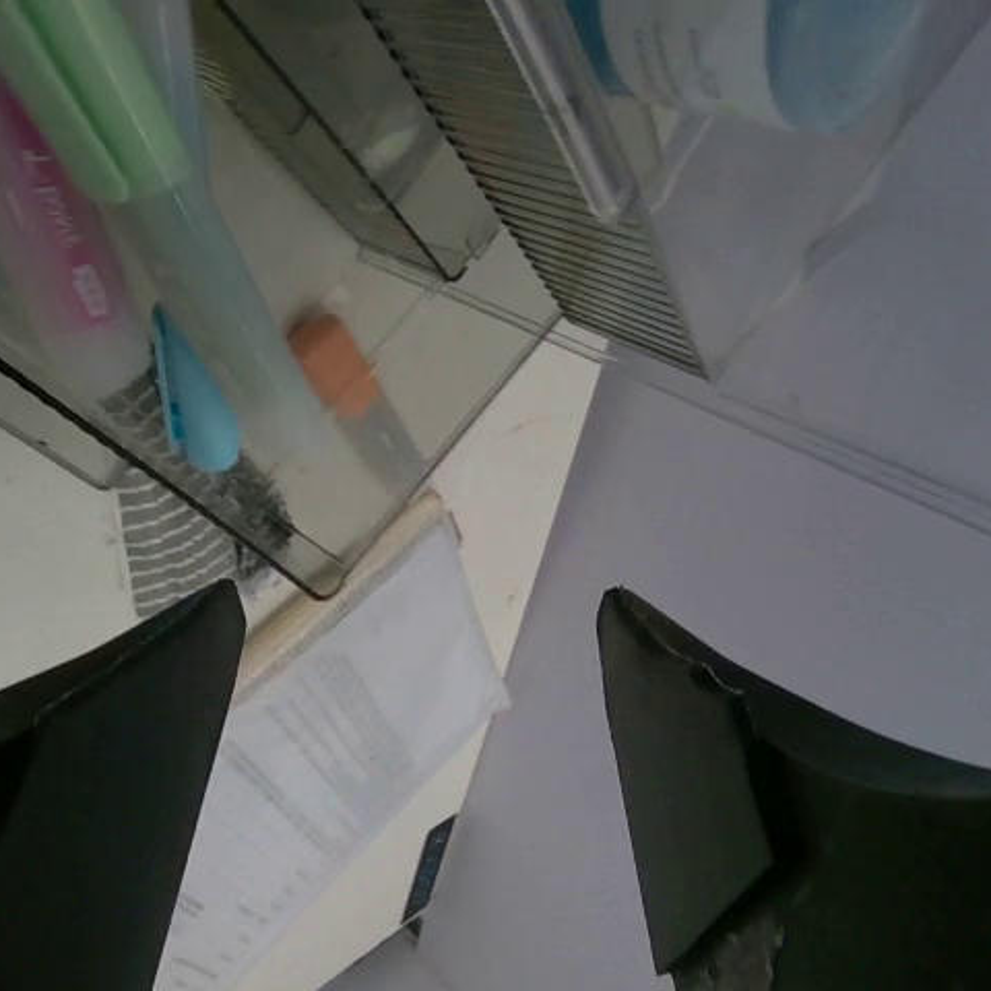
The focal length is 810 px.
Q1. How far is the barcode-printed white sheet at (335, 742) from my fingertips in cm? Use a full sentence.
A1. Right now, the barcode-printed white sheet is 32.9 cm from the gripper tips.

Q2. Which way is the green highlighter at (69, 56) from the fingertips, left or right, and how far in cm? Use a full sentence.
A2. The lateral shift required before the jaws line up with the green highlighter at (69, 56) is 5.9 cm to the left.

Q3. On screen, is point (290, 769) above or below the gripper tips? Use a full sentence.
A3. In the image, point (290, 769) is below the gripper tips.

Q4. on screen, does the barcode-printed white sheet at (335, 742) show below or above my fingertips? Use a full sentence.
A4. The barcode-printed white sheet at (335, 742) appears below the fingertips in the photo.

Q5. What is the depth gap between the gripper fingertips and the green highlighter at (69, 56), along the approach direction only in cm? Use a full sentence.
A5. The forward offset of the green highlighter at (69, 56) from the gripper's fingertips along the gripper's pointing direction is 6.3 cm.

